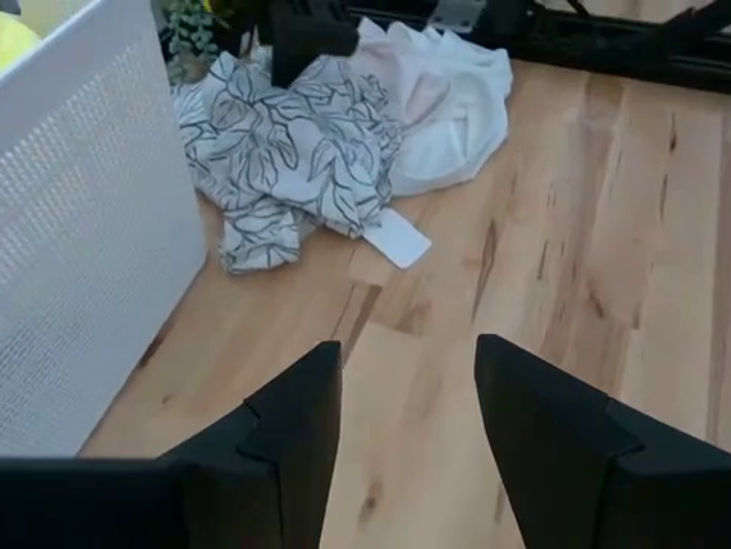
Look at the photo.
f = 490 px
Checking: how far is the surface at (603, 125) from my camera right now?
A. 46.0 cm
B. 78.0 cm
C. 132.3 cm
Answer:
A
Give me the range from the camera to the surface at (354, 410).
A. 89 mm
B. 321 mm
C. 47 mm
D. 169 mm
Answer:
B
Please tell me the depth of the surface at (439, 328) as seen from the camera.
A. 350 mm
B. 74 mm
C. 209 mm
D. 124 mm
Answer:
A
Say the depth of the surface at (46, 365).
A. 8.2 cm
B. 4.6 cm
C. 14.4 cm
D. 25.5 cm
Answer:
D
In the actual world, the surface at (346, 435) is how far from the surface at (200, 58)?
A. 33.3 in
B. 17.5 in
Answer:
B
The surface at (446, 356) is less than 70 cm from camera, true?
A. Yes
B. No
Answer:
A
